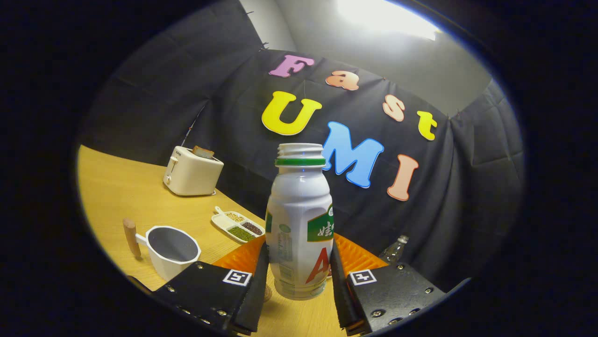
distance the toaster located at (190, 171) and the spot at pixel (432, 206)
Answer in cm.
About 124.1 cm.
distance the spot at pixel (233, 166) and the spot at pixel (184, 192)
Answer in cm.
About 46.8 cm.
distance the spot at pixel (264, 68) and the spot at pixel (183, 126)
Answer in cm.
About 94.1 cm.
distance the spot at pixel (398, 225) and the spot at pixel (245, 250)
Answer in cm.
About 93.0 cm.
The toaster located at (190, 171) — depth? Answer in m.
About 0.473 m.
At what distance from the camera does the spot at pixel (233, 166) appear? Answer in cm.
About 90.8 cm.
